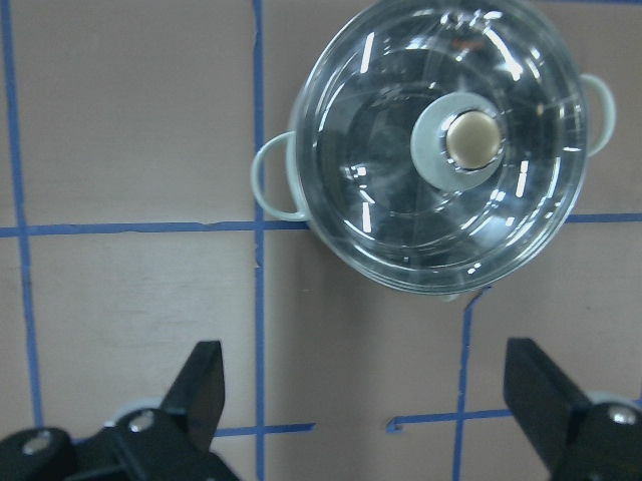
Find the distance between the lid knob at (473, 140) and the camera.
The lid knob at (473, 140) sits about 30.8 centimetres away.
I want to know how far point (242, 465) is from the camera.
That's 54.4 centimetres.
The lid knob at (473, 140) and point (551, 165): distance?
The distance is about 12.6 centimetres.
